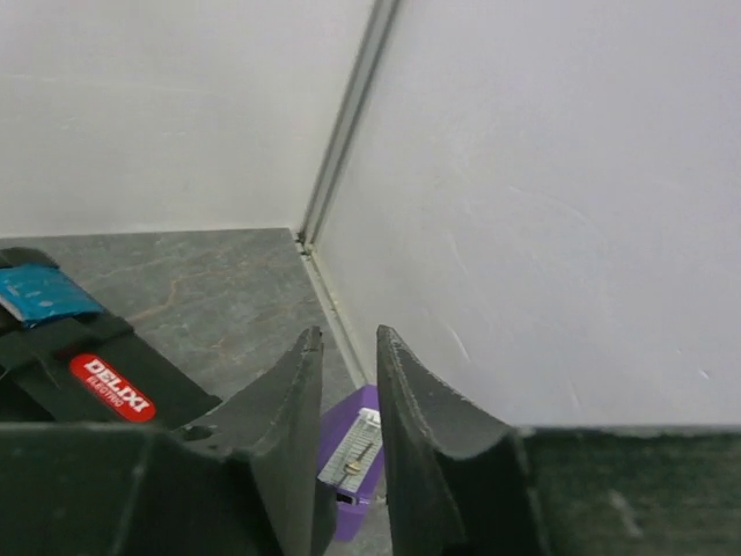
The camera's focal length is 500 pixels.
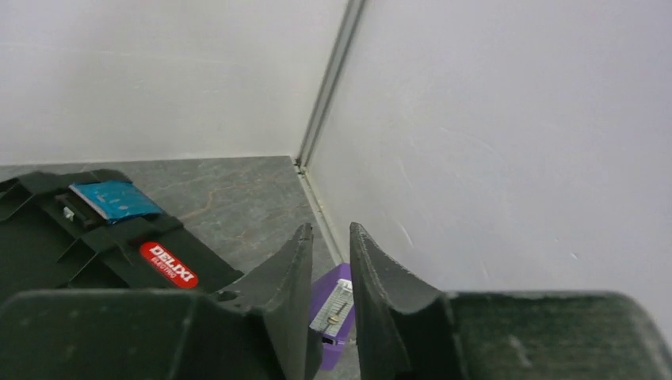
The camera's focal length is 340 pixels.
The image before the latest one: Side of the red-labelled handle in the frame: left.
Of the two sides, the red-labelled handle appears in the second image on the left.
